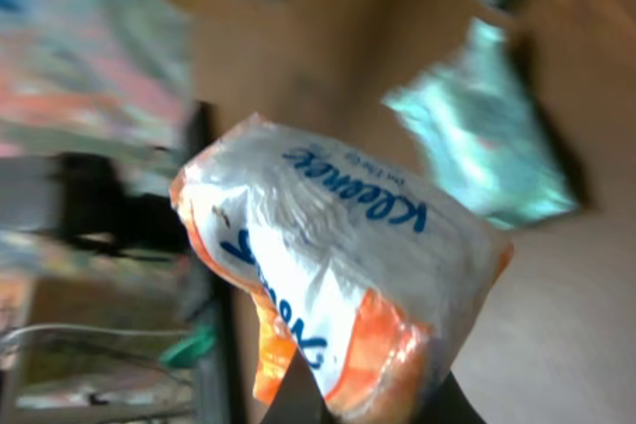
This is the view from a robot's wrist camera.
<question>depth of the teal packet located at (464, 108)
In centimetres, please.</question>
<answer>It's roughly 25.4 cm from the lens.</answer>
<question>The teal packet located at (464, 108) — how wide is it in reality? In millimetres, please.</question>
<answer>That'd be about 65 mm.</answer>
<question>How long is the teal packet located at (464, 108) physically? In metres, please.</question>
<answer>0.104 m.</answer>
